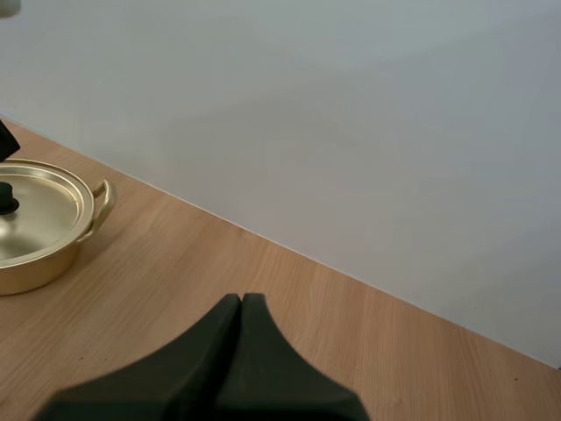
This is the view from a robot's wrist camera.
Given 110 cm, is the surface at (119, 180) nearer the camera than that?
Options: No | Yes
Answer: Yes
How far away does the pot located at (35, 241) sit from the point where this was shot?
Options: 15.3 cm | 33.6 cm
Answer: 33.6 cm
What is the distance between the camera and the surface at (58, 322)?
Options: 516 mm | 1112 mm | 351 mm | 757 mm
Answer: 351 mm
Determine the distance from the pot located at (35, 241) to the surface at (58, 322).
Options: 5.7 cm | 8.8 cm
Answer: 8.8 cm
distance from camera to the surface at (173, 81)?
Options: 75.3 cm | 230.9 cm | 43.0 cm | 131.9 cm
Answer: 43.0 cm
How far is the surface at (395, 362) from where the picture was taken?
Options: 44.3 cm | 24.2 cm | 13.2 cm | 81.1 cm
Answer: 44.3 cm
